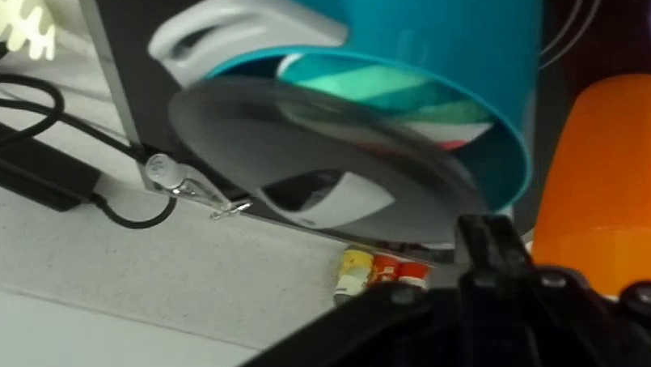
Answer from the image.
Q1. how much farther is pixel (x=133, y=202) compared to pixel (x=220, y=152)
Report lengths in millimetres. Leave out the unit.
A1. 325

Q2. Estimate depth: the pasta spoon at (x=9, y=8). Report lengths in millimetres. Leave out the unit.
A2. 301

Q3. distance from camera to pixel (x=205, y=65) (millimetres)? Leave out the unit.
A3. 168

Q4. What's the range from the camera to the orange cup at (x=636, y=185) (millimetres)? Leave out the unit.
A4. 207

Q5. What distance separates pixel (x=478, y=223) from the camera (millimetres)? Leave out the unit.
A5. 156

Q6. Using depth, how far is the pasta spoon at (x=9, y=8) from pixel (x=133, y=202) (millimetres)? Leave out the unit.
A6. 252

